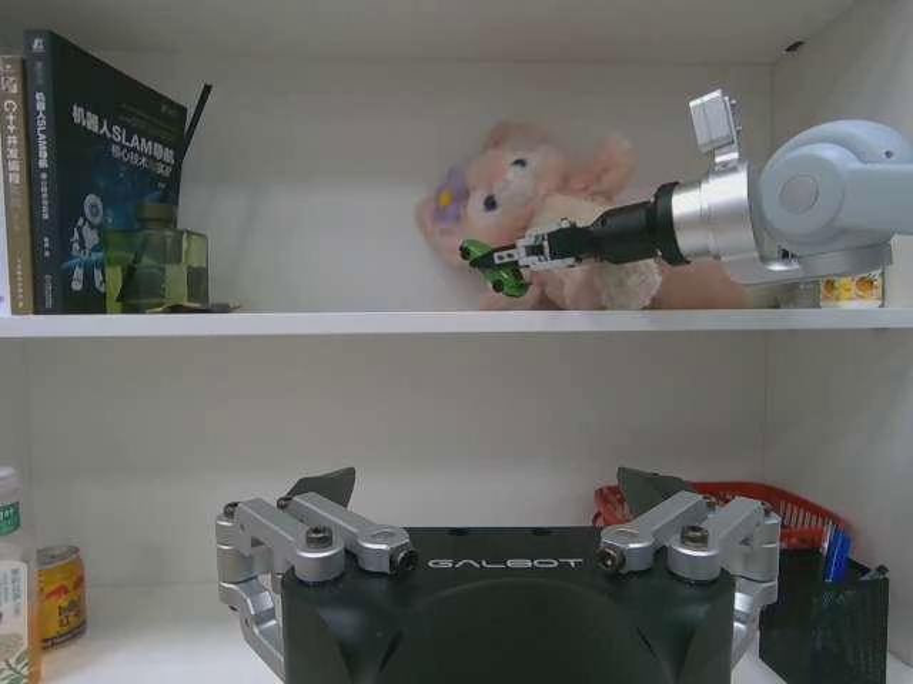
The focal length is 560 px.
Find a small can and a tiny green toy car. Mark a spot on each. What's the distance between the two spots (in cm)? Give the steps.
Small can: at (62, 573), depth ≈ 58.0 cm
Tiny green toy car: at (505, 278), depth ≈ 54.2 cm
Gap across the image ≈ 55.0 cm
Depth gap = 58.0 − 54.2 = 3.8 cm
Distance = √(gap across the image² + depth gap²) = √(55.0² + 3.8²) = 55.1 cm
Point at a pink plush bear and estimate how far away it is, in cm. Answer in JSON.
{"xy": [521, 185], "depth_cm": 64.4}
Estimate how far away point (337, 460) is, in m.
0.727
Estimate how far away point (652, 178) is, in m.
0.729
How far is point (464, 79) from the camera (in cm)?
70.6
